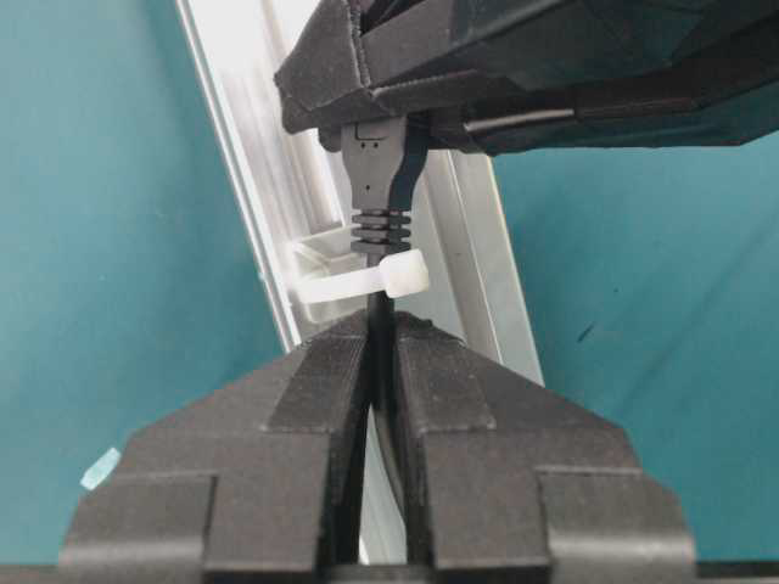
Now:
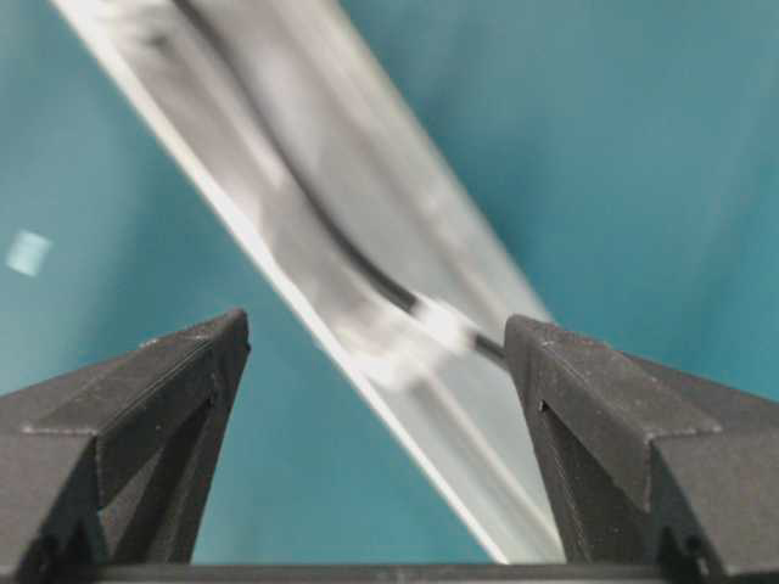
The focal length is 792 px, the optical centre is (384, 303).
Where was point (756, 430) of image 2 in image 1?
on the gripper
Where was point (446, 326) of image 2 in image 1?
out of view
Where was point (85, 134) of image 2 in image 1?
[227, 371]
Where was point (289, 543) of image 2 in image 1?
out of view
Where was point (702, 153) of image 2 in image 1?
out of view
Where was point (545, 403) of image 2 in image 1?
on the gripper
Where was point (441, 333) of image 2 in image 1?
out of view
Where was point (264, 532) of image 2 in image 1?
out of view
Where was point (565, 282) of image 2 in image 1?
out of view
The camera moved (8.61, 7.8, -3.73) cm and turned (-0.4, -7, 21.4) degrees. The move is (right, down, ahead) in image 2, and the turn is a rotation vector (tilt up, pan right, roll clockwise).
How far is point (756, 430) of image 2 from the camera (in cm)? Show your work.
Match in image 1: it moves with the camera, so can't triangulate
Estimated depth ≈ 8.9 cm
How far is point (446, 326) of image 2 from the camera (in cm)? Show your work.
Match in image 1: out of view, so can't triangulate
Estimated depth ≈ 25.5 cm
